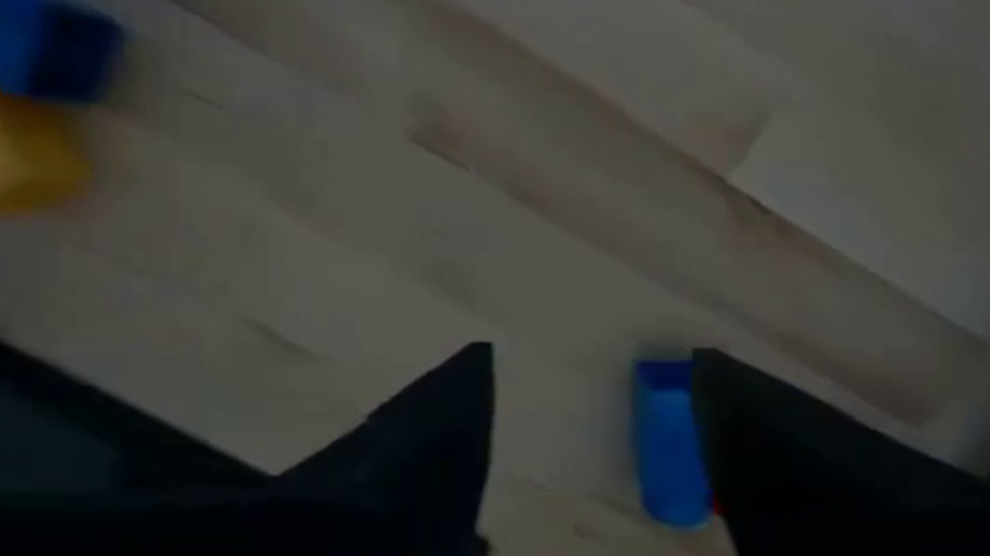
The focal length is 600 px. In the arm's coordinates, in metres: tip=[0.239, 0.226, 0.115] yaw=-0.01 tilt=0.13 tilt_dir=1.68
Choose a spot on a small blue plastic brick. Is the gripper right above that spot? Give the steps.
Small blue plastic brick: at (672, 442)
Spot straight below the gripper: (576, 237)
Offset right in the picture ~ 0.033 m
Offset up in the picture ~ -0.067 m
Picture right, in the arm's axes = (cos(yaw), sin(yaw)) = (cos(-0.01), sin(-0.01)) = (1.000, -0.010)
Picture up, in the arm's axes = (-sin(yaw), cos(yaw)) = (0.010, 1.000)
Move = offset right * picture right + offset up * picture up = 0.033 * (1.000, -0.010) + (-0.067) * (0.010, 1.000) = (0.032, -0.067) m
New position = tip + move = (0.239, 0.226) + (0.032, -0.067) = (0.271, 0.159) m
Distance to move = sqrt(0.032**2 + (-0.067)**2) = 0.074 m
Lined up (within 0.02 m)? 0.074 >= 0.02, so no
